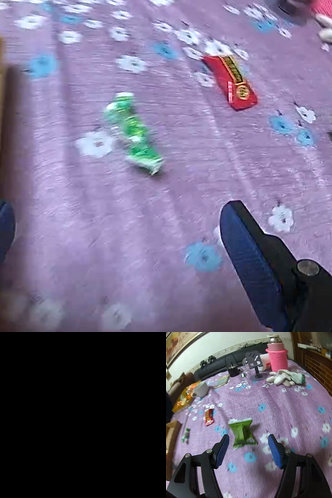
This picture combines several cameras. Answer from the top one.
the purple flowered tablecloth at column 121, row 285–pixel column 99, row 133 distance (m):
0.11
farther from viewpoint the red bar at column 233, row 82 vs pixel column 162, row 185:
red bar at column 233, row 82
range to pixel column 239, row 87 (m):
0.28
